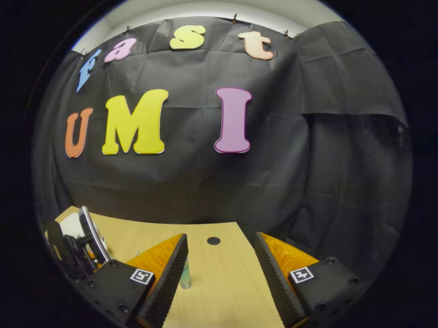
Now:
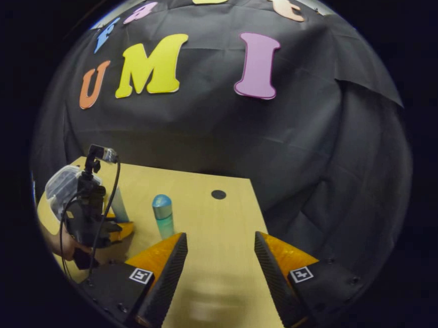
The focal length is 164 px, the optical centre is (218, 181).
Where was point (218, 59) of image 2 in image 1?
[198, 118]
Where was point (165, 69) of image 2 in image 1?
[149, 129]
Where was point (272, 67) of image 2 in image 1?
[246, 121]
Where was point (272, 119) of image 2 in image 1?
[249, 167]
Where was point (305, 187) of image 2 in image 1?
[289, 219]
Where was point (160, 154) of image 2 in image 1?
[152, 209]
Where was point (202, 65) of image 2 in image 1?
[183, 126]
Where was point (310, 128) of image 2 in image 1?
[284, 168]
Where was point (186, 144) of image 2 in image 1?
[176, 199]
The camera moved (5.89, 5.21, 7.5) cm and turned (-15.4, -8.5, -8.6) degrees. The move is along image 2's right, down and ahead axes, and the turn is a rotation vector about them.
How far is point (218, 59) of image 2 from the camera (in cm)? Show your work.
Match in image 1: (198, 118)
Lens distortion: too large to triangulate
Depth ≈ 47.5 cm
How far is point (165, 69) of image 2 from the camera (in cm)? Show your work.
Match in image 1: (149, 129)
Lens distortion: too large to triangulate
Depth ≈ 50.7 cm
